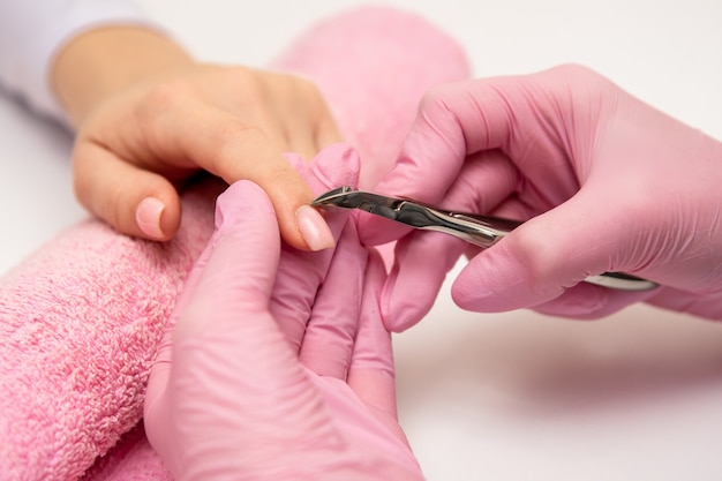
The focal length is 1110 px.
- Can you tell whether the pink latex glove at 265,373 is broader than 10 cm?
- No
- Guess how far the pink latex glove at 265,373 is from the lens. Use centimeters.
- About 28.6 cm
